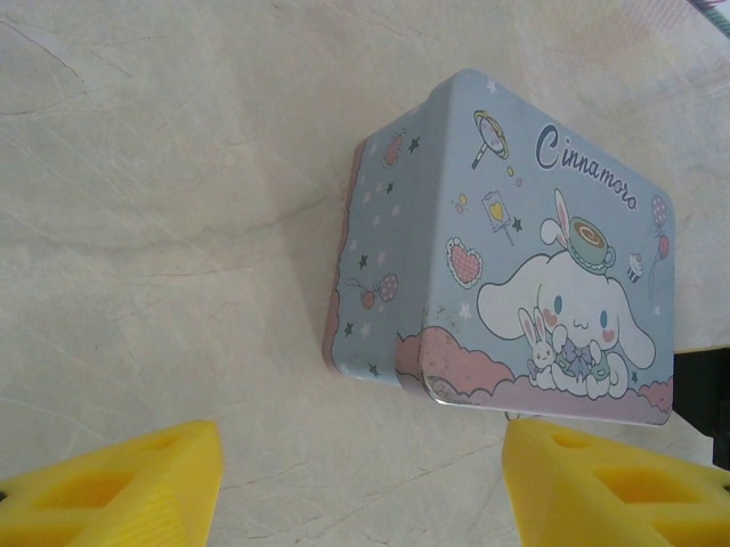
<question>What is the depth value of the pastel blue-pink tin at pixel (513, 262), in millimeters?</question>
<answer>176 millimeters</answer>
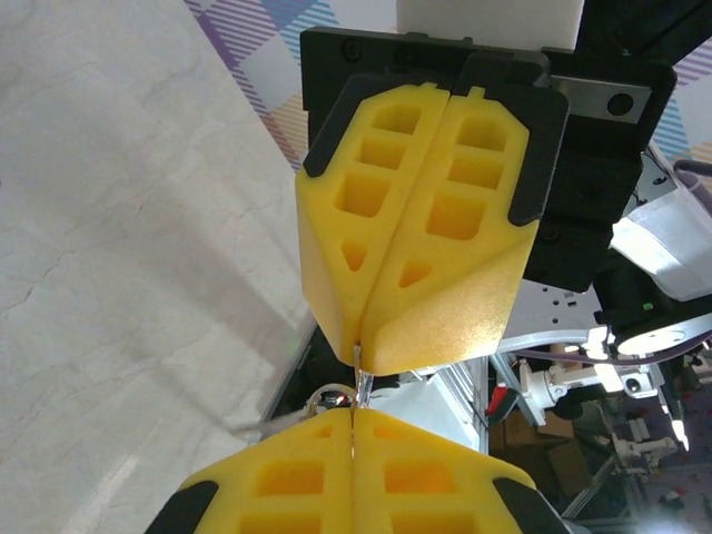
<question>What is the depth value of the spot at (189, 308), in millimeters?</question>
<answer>440 millimeters</answer>
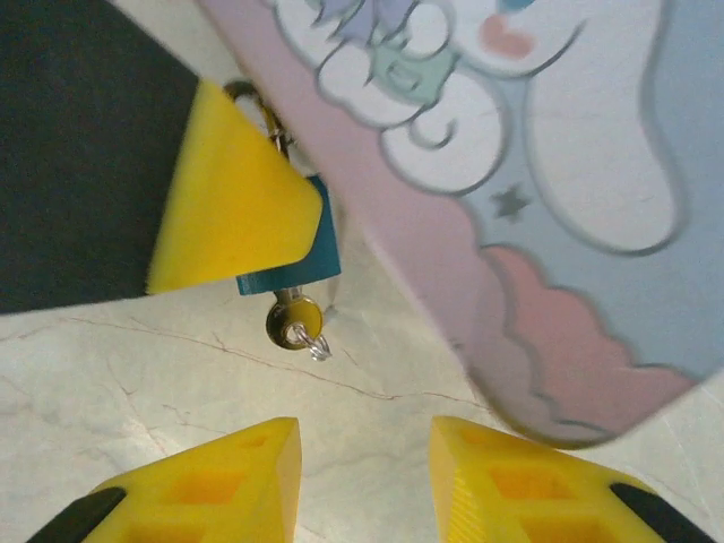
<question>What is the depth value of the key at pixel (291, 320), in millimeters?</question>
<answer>110 millimeters</answer>
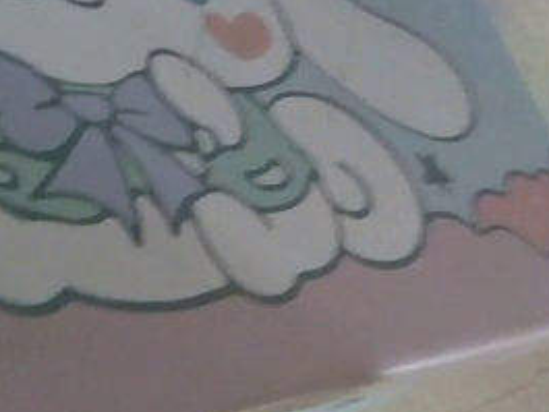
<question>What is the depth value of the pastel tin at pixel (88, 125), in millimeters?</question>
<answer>68 millimeters</answer>
